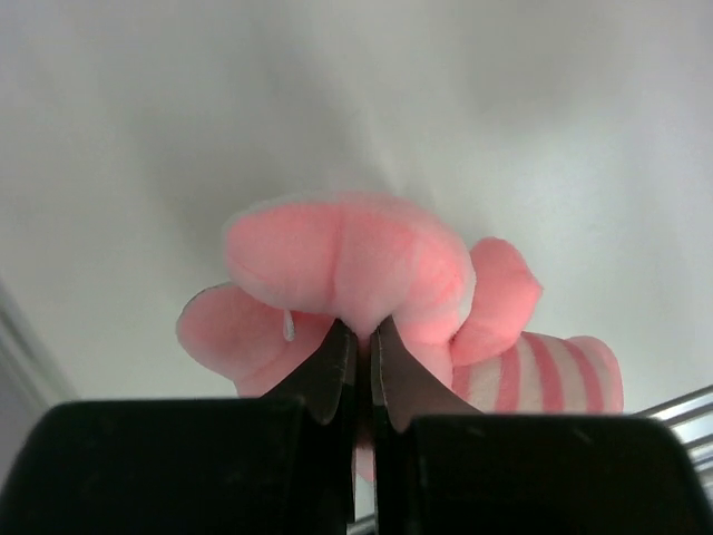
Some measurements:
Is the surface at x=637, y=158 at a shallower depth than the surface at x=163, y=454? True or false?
False.

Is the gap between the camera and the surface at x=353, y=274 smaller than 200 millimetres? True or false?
True.

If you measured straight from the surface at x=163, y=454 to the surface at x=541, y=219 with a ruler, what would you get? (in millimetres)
Close to 312 millimetres.

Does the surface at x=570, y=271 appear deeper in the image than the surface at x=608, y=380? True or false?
True.

